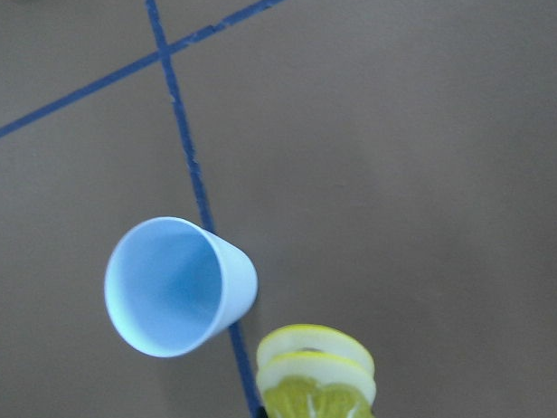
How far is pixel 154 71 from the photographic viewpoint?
36.3cm

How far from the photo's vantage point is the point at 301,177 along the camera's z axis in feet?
1.022

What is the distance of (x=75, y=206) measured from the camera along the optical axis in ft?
1.200

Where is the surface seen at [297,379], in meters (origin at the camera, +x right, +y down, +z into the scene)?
(0.005, 0.047, 0.117)

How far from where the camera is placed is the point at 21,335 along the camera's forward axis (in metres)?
0.362

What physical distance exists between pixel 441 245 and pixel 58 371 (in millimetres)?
318

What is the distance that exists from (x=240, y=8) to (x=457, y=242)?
0.826 ft

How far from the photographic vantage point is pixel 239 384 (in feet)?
0.989

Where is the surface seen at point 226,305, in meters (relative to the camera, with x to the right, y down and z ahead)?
(-0.030, 0.055, 0.241)

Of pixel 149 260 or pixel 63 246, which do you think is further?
pixel 63 246

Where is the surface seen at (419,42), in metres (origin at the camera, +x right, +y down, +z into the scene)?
(0.102, -0.120, 0.301)

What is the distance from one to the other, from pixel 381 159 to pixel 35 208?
12.03 inches

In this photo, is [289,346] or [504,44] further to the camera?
[504,44]

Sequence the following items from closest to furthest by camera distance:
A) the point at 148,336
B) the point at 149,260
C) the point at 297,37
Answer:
the point at 148,336 < the point at 149,260 < the point at 297,37

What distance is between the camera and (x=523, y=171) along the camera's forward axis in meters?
0.270

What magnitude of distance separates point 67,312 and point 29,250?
0.232ft

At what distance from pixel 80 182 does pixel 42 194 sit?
0.042 m

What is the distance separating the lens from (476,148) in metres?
0.280

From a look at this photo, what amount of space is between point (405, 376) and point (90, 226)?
0.900 feet

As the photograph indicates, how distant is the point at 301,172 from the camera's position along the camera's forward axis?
1.024 ft

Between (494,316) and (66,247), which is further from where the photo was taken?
(66,247)

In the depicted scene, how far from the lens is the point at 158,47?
365 mm

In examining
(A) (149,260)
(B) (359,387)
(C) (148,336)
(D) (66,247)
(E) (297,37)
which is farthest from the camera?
(D) (66,247)
